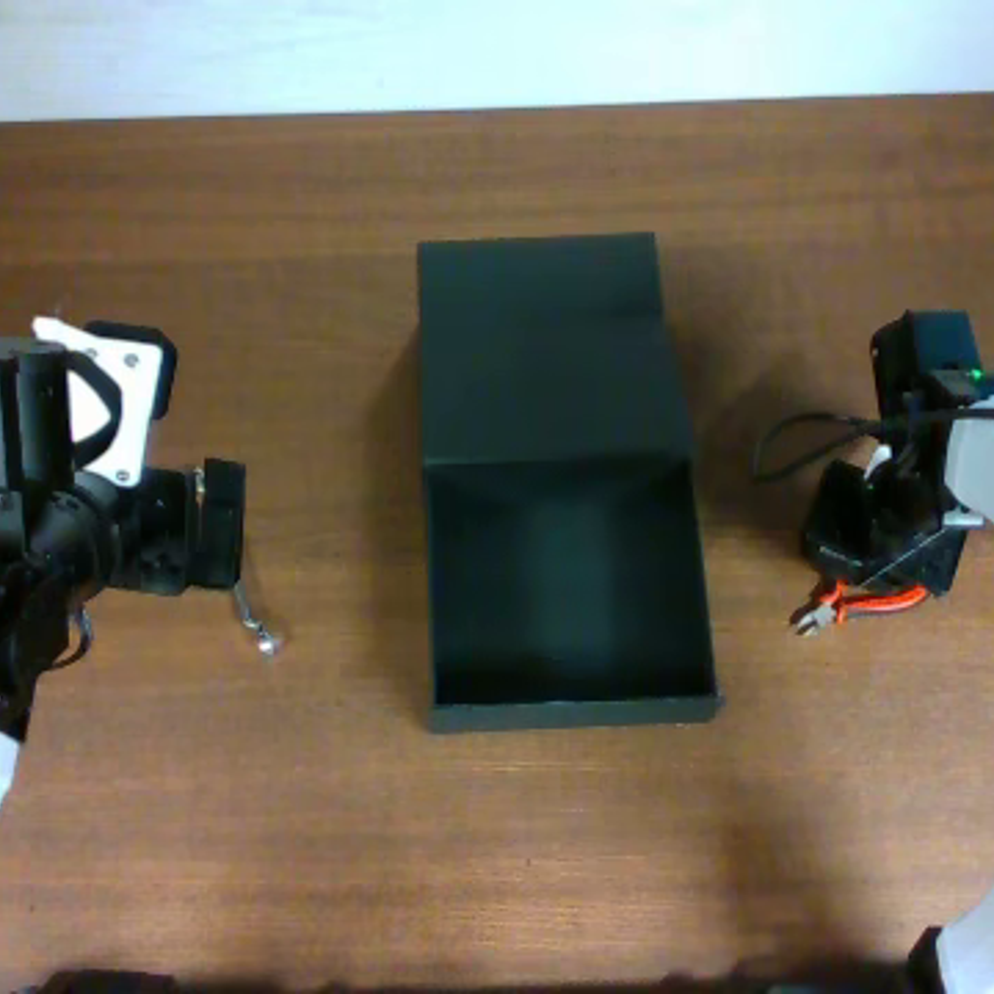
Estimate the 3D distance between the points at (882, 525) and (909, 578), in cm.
5.7
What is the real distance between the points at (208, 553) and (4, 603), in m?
0.185
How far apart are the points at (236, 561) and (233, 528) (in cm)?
1.7
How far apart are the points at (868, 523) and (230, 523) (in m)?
0.422
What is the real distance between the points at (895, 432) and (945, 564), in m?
0.171
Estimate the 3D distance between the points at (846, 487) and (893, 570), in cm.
6.5
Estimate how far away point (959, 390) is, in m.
0.678
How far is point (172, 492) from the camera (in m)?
0.616
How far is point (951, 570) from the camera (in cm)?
84.5
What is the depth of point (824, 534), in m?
0.849
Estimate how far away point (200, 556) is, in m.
0.644
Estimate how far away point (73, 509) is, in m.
0.568
